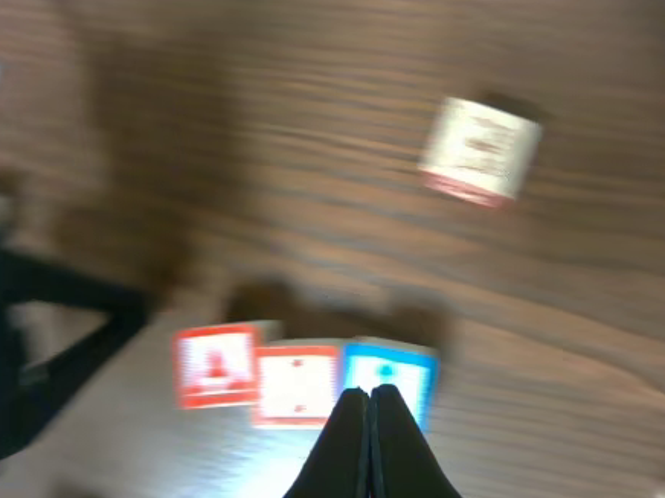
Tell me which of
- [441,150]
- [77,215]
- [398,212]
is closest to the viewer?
[441,150]

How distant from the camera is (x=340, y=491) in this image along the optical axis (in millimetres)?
61

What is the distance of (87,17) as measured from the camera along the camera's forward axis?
25.4 cm

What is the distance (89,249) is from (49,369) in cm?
7.5

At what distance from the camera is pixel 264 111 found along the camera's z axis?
0.755ft

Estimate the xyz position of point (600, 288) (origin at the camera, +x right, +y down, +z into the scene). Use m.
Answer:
(0.109, 0.016, 0.194)

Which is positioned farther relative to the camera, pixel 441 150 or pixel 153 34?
pixel 153 34

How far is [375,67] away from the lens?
221 mm

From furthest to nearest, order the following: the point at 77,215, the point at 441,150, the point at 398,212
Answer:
1. the point at 77,215
2. the point at 398,212
3. the point at 441,150

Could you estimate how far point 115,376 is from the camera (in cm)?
23.3

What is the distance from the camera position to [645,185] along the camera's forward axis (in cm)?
19.3

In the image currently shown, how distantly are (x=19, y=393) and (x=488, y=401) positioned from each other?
16.5 centimetres

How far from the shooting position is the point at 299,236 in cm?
22.1

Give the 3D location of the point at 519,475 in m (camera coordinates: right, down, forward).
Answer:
(0.075, 0.091, 0.194)

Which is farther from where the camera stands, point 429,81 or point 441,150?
point 429,81

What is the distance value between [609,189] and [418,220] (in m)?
0.079

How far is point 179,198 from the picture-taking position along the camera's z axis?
235 mm

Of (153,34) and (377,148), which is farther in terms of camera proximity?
(153,34)

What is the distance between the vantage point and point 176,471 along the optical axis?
0.732ft

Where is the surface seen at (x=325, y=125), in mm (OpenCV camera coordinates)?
(-3, -56, 223)

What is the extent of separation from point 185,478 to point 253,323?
78 millimetres

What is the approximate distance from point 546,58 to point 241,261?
0.526 feet

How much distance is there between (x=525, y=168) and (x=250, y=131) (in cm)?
12.4
